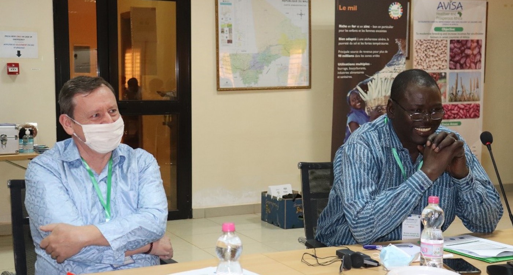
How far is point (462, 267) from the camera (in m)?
1.884
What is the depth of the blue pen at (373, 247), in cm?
213.7
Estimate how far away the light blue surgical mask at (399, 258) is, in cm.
187.3
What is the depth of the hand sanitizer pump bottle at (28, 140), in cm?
478.5
